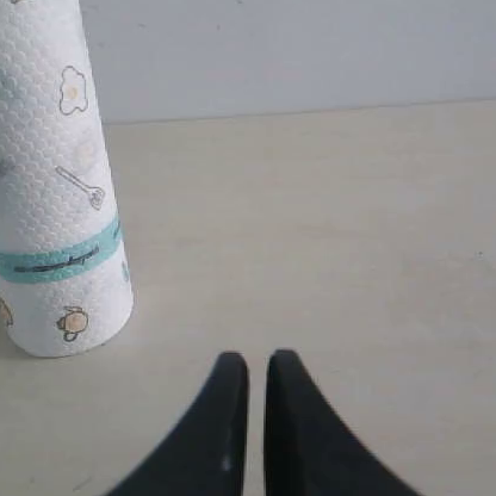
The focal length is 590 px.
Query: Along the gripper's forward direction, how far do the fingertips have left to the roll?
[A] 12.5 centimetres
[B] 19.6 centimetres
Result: [B]
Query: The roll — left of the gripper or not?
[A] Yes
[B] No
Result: [A]
